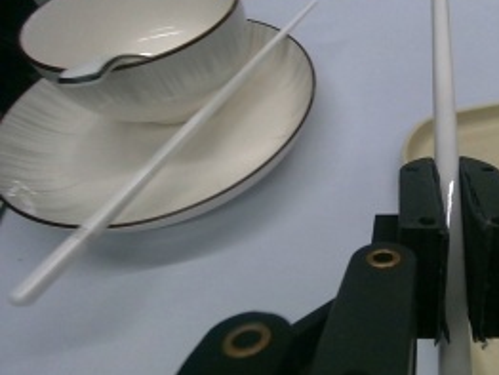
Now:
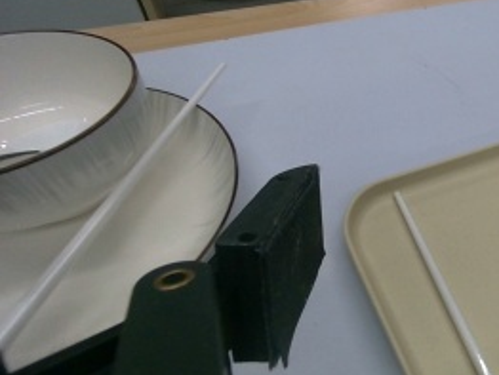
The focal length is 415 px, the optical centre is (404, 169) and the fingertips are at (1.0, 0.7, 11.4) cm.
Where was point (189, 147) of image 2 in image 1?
[279, 72]
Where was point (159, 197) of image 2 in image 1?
[249, 112]
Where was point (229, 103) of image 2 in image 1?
[319, 40]
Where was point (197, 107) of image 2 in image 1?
[287, 37]
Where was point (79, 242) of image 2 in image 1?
[182, 134]
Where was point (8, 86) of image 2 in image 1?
[145, 10]
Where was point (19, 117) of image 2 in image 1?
[155, 37]
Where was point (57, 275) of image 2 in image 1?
[163, 159]
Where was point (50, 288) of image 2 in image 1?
[157, 168]
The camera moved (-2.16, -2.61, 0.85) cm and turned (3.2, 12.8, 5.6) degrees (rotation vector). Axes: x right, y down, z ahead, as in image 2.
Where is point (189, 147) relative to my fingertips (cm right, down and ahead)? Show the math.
Same point in image 1: (279, 72)
Lens distortion: small
Without the rotation = (279, 72) rotated by (-3.2, -12.8, -5.6) degrees = (162, 106)
Parallax in y = 106 - 147 = -41 px
Pixels from centre = 106 - 169 = -63 px
Depth = (focal length * move down - pixels from centre * move ahead) / parallax = (415 * (-2.61) - (-63) * 0.85) / (-41) = (-1083.15 - (-53.55)) / (-41) = -1029.6 / (-41) = 25.1 cm
Right of the camera = (x - centre x) * depth / focal length = (189 - 404) * 25.1 / 415 = -13.0 cm
Down from the camera = (y - centre y) * depth / focal length = (147 - 169) * 25.1 / 415 = -1.3 cm
From the fingertips = (right, down, depth) - fingertips = (-13.0, -1.3, 25.1) - (1.0, 0.7, 11.4) = (-14.0, -2.0, 13.7) cm
Between the fingers? no
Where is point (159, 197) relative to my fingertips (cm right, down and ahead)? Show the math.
Same point in image 1: (249, 112)
Lens distortion: small
Without the rotation = (249, 112) rotated by (-3.2, -12.8, -5.6) degrees = (128, 152)
Parallax in y = 152 - 197 = -45 px
Pixels from centre = 152 - 169 = -17 px
Depth = (focal length * move down - pixels from centre * move ahead) / parallax = (415 * (-2.61) - (-17) * 0.85) / (-45) = (-1083.15 - (-14.45)) / (-45) = -1068.7 / (-45) = 23.7 cm
Right of the camera = (x - centre x) * depth / focal length = (159 - 404) * 23.7 / 415 = -14.0 cm
Down from the camera = (y - centre y) * depth / focal length = (197 - 169) * 23.7 / 415 = 1.6 cm
From the fingertips = (right, down, depth) - fingertips = (-14.0, 1.6, 23.7) - (1.0, 0.7, 11.4) = (-15.0, 0.9, 12.3) cm
Between the fingers? no
